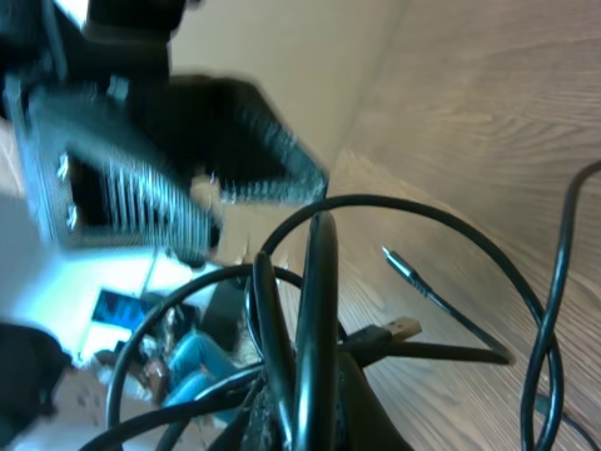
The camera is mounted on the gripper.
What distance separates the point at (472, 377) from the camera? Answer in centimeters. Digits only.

38.0

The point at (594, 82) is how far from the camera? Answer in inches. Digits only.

14.4

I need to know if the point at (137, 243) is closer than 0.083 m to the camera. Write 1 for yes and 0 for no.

0

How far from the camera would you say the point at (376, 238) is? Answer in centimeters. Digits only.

65.1

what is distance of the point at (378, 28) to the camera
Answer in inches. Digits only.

35.0

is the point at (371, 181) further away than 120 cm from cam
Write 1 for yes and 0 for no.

0

